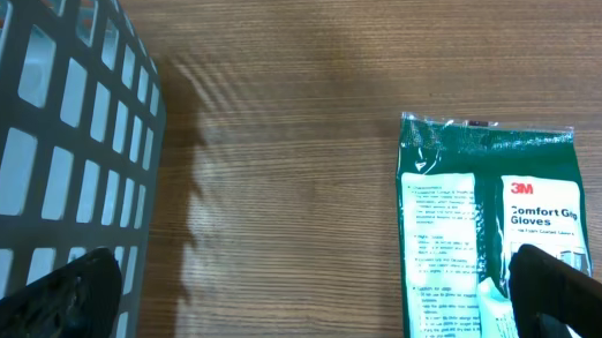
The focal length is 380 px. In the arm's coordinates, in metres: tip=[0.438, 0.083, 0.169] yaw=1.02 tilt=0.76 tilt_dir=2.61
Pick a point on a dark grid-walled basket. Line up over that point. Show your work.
Dark grid-walled basket: pixel (57, 111)
Going straight down, the gripper lands at: (319, 259)
Error right in the picture ~ -0.100 m
Error up in the picture ~ 0.055 m
Picture right, in the arm's axes = (cos(yaw), sin(yaw)) = (cos(1.02), sin(1.02)) = (0.523, 0.852)
Picture up, in the arm's axes = (-sin(yaw), cos(yaw)) = (-0.852, 0.523)
Move = error right * picture right + error up * picture up = -0.100 * (0.523, 0.852) + 0.055 * (-0.852, 0.523) = (-0.099, -0.056) m
New position = tip + move = (0.438, 0.083) + (-0.099, -0.056) = (0.339, 0.027) m
Length of the move = sqrt((-0.099)**2 + (-0.056)**2) = 0.114 m
Lined up before the move (within 0.02 m)? 0.114 >= 0.02, so no
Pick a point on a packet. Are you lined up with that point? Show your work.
Packet: pixel (490, 192)
Going straight down, the gripper lands at: (319, 259)
Error right in the picture ~ 0.122 m
Error up in the picture ~ 0.047 m
Picture right, in the arm's axes = (cos(yaw), sin(yaw)) = (cos(1.02), sin(1.02)) = (0.523, 0.852)
Picture up, in the arm's axes = (-sin(yaw), cos(yaw)) = (-0.852, 0.523)
Move = error right * picture right + error up * picture up = 0.122 * (0.523, 0.852) + 0.047 * (-0.852, 0.523) = (0.024, 0.129) m
New position = tip + move = (0.438, 0.083) + (0.024, 0.129) = (0.462, 0.212) m
Length of the move = sqrt(0.024**2 + 0.129**2) = 0.131 m
Lined up (within 0.02 m)? 0.131 >= 0.02, so no
